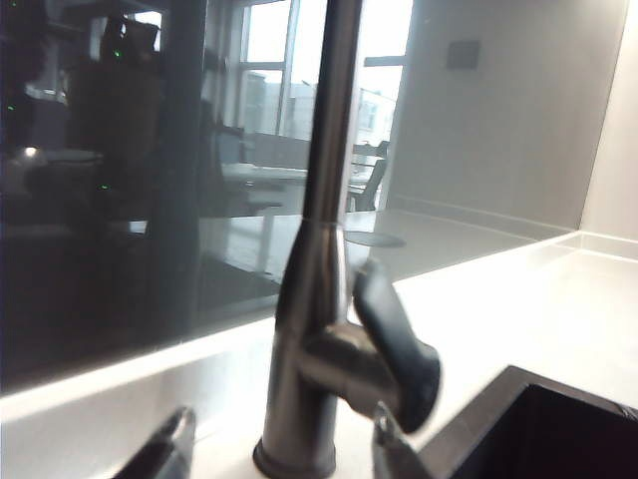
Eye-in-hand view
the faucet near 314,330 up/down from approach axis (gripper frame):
down: 3 in
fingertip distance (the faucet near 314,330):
6 in
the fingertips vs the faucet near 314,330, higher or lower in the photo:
lower
